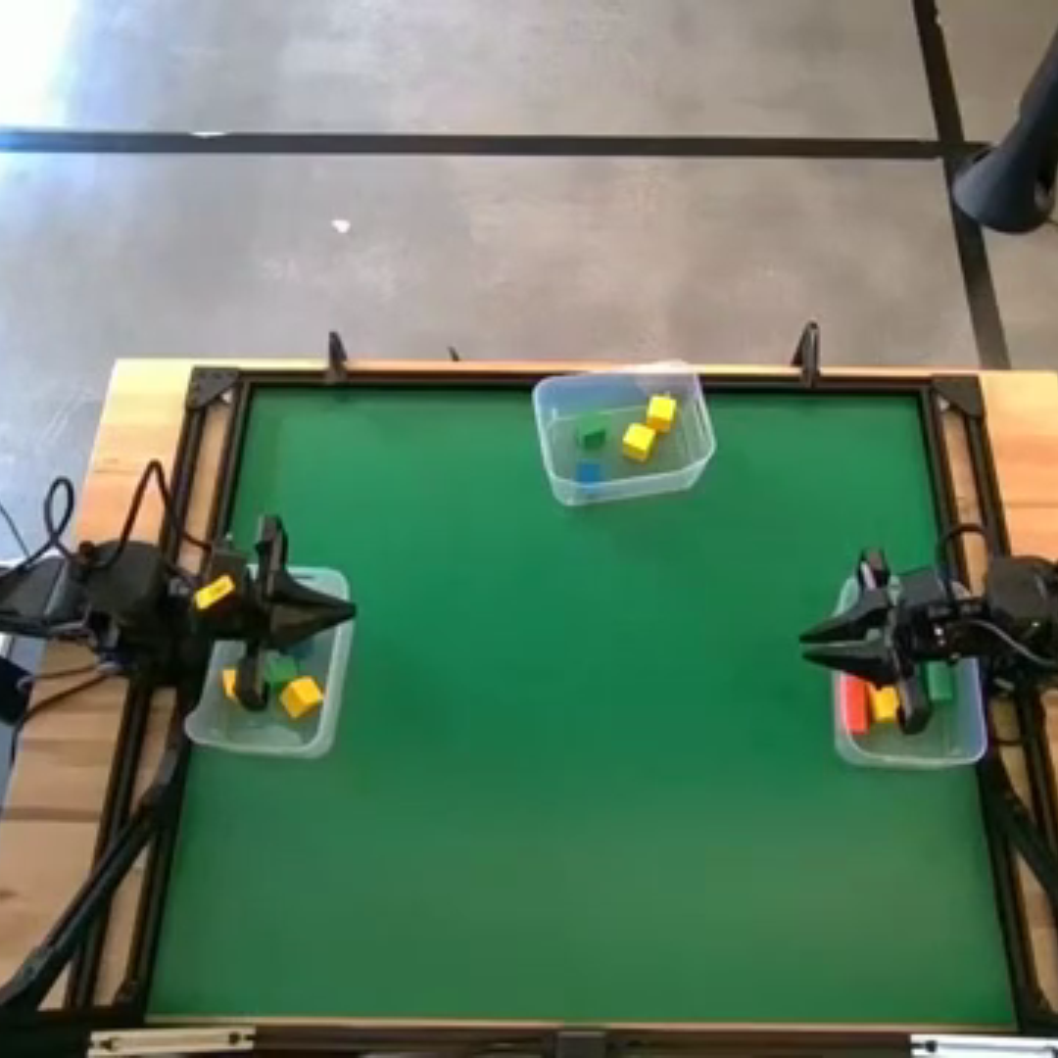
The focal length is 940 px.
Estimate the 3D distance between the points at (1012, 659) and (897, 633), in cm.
13.9
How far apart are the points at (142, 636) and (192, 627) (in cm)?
5.0
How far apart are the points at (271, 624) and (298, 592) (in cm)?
4.0
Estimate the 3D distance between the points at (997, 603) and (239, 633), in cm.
67.0
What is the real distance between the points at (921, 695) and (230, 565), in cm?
61.1
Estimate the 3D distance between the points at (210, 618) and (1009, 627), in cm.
70.1
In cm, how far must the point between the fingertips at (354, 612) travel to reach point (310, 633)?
4.6
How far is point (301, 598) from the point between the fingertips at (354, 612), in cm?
5.0
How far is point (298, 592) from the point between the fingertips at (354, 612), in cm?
5.5
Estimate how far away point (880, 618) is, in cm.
89.0
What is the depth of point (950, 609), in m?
0.865
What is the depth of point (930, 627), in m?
0.808
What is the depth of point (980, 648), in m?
0.860
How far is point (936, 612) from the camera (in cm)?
80.8
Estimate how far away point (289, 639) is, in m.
0.880
